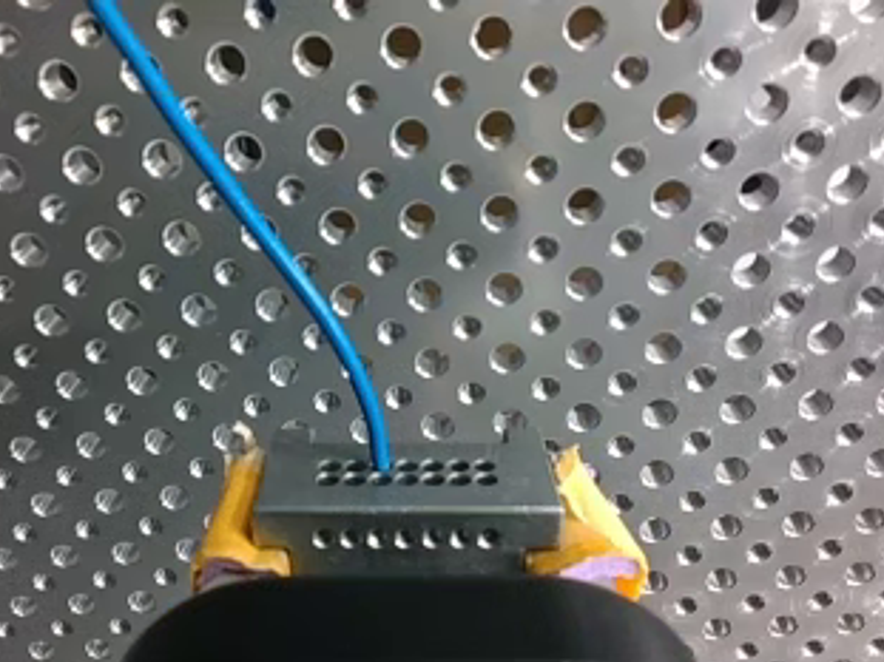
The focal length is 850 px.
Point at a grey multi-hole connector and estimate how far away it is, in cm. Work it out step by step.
Location: (444, 518)
Opposite edges: (257, 501), (558, 501)
Size in the image = 558 − 257 = 301 px
Physical size ≈ 4.4 cm
Depth = focal length × physical size / size in the image = 850 × 4.4 / 301 = 12.4 cm
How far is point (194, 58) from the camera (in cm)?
19.6
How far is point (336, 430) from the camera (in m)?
0.242
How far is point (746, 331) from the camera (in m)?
0.228
